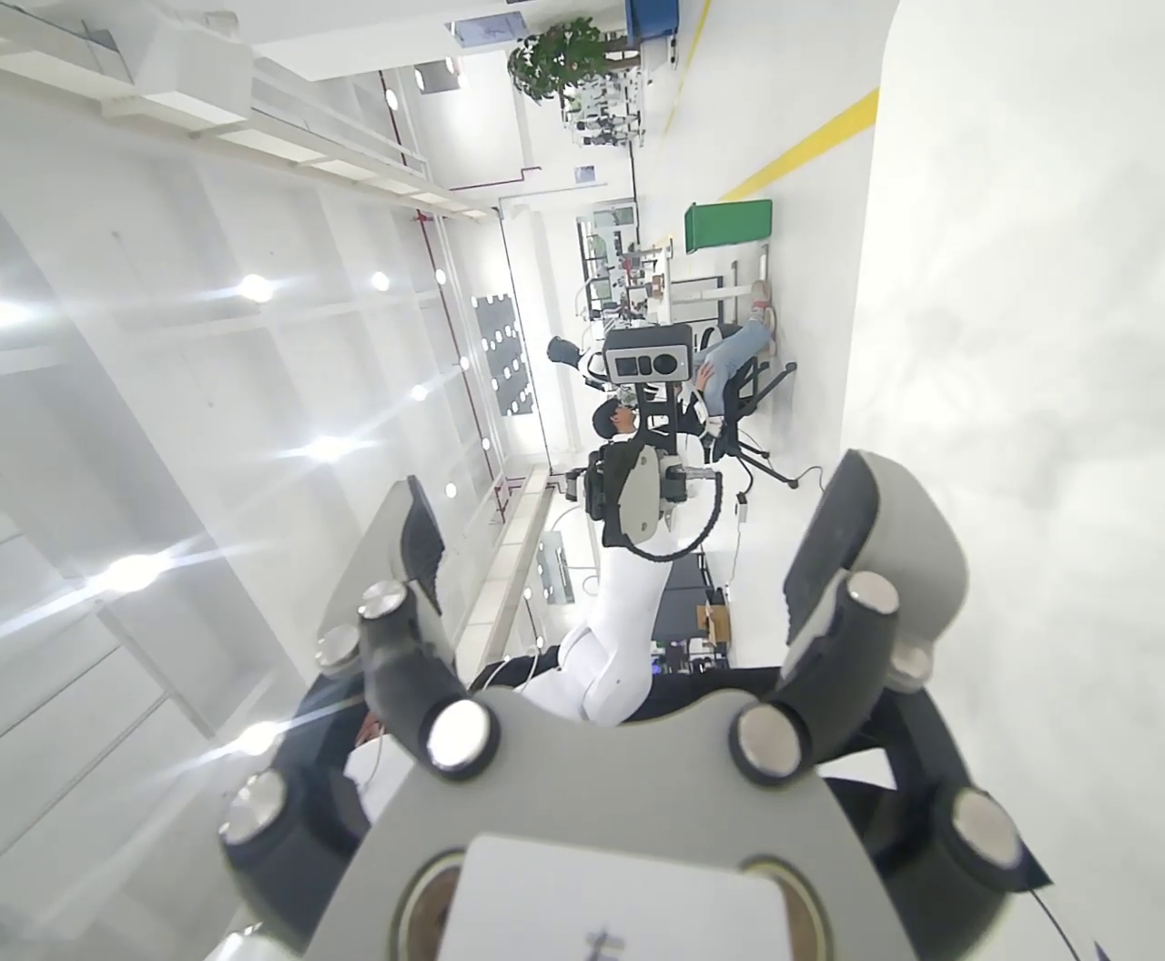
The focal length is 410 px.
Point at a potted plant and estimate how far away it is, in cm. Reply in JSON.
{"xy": [553, 51], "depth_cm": 406.7}
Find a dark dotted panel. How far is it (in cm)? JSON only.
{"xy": [501, 353], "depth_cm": 712.1}
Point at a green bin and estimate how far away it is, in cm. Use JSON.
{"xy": [729, 227], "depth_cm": 232.5}
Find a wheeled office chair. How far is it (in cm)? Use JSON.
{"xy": [734, 399], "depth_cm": 243.5}
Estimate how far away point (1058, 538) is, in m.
0.24
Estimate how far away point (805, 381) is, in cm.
209.4
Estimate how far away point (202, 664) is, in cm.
331.2
